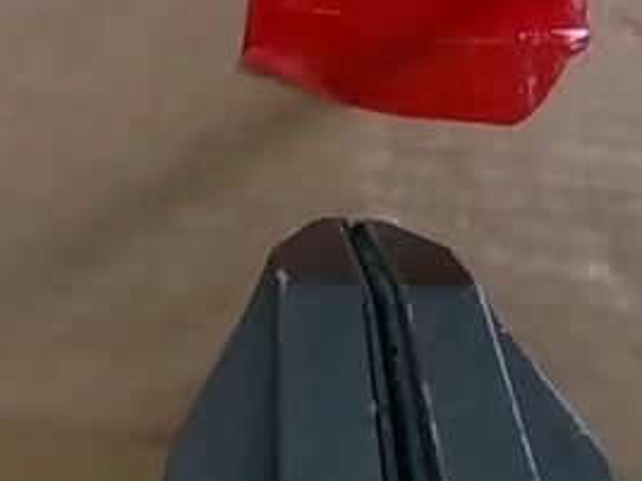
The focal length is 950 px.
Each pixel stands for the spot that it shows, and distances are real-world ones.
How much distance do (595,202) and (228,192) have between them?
4.2 cm

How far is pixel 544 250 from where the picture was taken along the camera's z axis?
10.6 cm

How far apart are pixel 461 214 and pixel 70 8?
60 mm

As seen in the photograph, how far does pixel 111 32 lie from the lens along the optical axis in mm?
123

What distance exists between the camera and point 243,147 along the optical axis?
11.4cm

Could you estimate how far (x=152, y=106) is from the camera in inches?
4.60

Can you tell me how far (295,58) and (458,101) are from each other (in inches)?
0.83

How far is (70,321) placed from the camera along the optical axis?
0.10 m

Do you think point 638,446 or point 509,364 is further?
point 638,446

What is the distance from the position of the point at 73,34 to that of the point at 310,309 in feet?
0.23

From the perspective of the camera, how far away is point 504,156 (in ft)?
0.37

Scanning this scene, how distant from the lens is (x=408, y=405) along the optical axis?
6.5 centimetres

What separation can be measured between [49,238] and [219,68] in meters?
0.03

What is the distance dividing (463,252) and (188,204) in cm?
3.2

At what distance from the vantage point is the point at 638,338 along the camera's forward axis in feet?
0.33

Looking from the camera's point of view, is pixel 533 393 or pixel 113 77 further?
pixel 113 77

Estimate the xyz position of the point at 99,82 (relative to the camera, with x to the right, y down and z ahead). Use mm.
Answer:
(-28, -20, 119)

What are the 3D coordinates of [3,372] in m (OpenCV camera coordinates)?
(-0.033, 0.014, 0.097)

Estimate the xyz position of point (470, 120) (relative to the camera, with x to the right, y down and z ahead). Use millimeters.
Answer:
(18, -15, 115)

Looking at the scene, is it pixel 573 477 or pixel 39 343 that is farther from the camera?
pixel 39 343

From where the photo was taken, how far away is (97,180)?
111 mm
